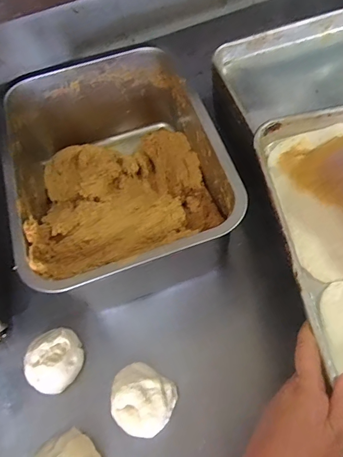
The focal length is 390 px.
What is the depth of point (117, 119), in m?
0.492
